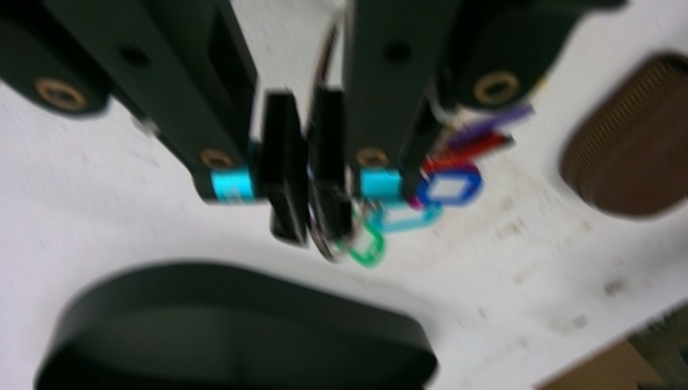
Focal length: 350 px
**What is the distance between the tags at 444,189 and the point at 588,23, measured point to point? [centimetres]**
10.2

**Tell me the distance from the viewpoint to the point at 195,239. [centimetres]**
18.8

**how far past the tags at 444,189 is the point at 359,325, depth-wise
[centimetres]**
4.8

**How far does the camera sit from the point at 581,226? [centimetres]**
27.5

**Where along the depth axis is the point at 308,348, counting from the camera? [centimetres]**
29.0

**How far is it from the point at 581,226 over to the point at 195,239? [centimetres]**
28.0

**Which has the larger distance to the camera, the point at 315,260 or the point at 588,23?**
point at 315,260

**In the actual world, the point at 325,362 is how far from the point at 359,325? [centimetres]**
9.8

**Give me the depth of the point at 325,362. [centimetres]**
31.3

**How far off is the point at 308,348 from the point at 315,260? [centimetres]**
10.9

